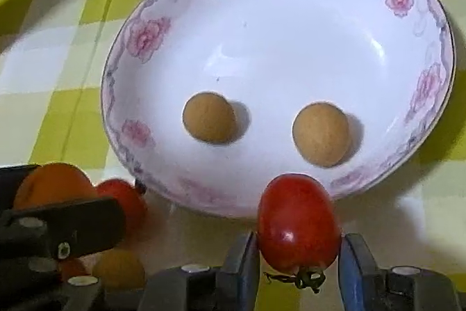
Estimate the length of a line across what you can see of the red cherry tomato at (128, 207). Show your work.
True size ~ 2.7 cm
Edges: (109, 180), (141, 226)
Size in the image = sqrt((141 - 109)**2 + (226 - 180)**2) = 56 px
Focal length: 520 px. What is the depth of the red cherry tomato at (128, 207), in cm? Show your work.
Distance from the camera = focal length * true size / size in the image = 520 * 2.7 / 56 = 25.1 cm
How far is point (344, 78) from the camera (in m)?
0.274
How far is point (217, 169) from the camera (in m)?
0.253
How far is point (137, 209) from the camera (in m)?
0.239
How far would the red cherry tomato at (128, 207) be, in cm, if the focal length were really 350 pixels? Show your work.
Distance from the camera = focal length * true size / size in the image = 350 * 2.7 / 56 = 16.9 cm
